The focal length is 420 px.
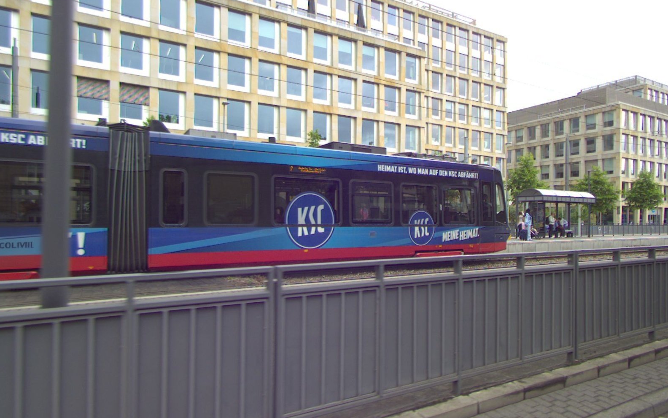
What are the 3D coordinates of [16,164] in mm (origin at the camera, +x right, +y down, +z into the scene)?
(-6134, -834, 8069)

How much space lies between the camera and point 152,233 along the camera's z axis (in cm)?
935

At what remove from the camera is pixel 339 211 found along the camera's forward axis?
1161cm

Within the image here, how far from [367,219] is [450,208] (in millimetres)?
2831

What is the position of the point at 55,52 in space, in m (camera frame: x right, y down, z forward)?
(-1.30, -0.70, 1.96)

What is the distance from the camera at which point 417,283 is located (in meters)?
7.02

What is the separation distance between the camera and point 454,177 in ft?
45.2

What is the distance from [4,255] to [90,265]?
142cm

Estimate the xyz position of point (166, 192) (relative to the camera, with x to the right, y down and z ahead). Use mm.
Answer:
(-3756, -351, 9334)

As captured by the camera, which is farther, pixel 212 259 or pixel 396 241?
pixel 396 241

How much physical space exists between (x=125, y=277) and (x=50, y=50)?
8.72 meters

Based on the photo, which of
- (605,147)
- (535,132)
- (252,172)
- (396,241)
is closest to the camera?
(252,172)

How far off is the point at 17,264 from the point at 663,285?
33.8 ft

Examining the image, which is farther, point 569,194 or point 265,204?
point 569,194

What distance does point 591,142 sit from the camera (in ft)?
246

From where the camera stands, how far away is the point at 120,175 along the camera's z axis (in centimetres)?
903

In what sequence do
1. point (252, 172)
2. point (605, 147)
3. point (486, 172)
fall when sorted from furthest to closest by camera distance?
point (605, 147)
point (486, 172)
point (252, 172)

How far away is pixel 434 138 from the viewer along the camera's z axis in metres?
61.6

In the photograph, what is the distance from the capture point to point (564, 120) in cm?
7323

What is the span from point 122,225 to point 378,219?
26.4 ft

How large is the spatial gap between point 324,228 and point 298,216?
34.0 inches

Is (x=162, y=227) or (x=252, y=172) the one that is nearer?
(x=162, y=227)

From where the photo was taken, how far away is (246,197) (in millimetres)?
12153
